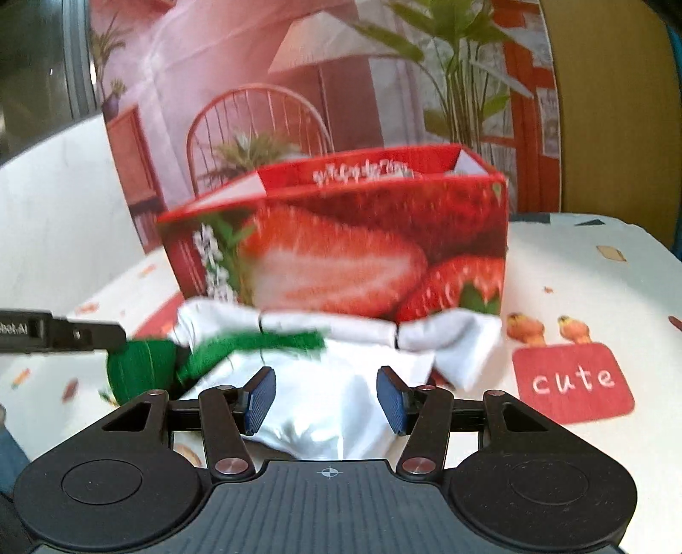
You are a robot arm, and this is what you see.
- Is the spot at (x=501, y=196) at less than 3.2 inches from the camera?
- nope
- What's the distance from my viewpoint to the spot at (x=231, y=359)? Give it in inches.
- approximately 9.5 inches
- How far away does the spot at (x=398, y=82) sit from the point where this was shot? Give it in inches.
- approximately 20.8 inches
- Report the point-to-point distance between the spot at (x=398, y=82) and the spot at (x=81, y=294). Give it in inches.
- approximately 50.4 inches
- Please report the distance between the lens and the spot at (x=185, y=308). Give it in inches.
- approximately 11.4 inches
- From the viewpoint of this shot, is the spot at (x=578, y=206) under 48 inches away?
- yep
